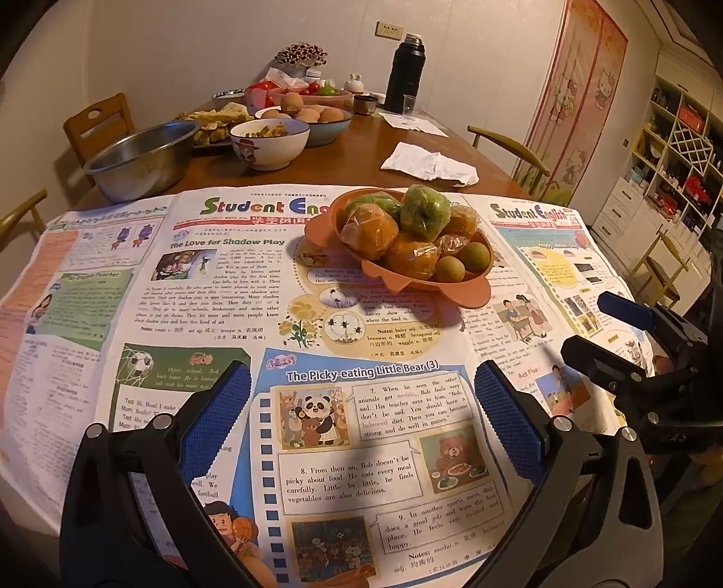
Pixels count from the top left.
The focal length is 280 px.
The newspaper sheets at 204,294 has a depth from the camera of 19 cm.
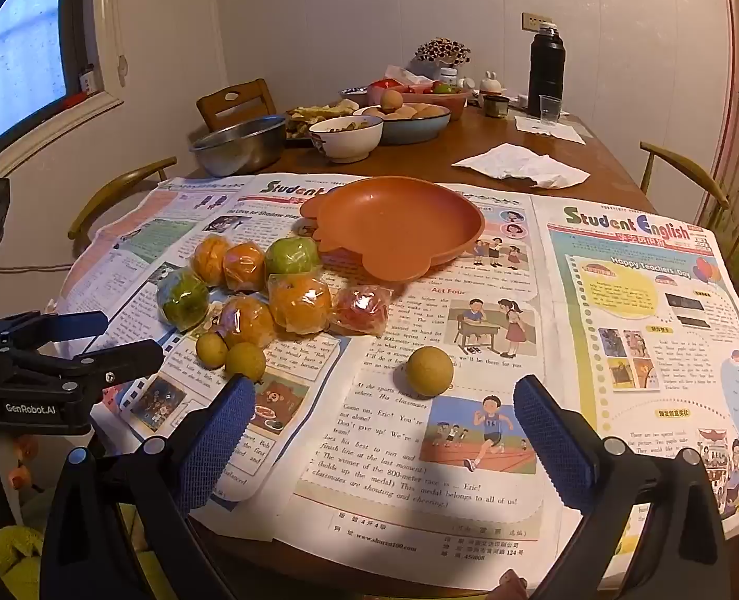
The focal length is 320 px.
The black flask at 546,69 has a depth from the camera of 59 cm.
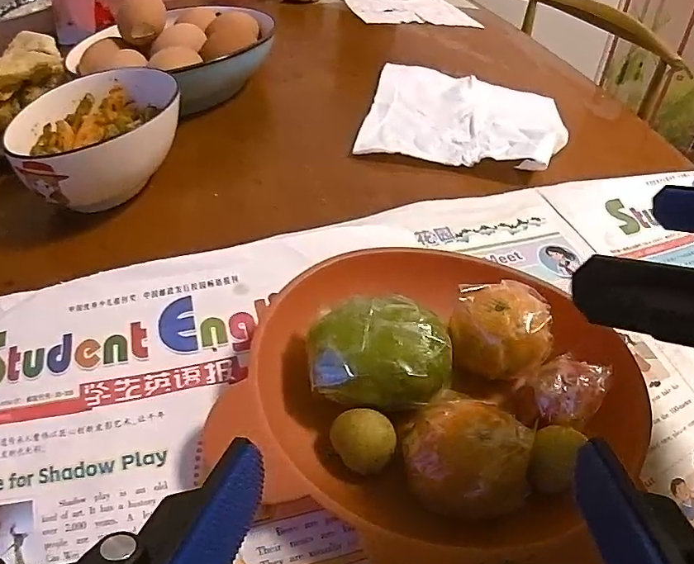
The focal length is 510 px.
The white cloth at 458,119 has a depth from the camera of 38 cm.
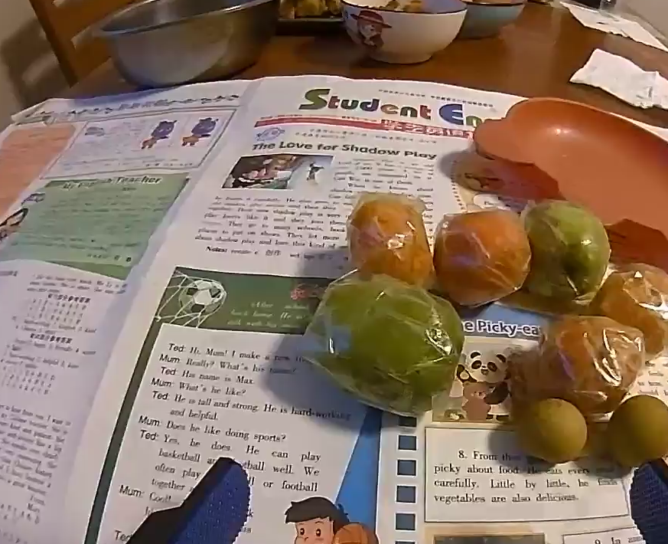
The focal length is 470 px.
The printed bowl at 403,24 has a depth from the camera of 35 cm.
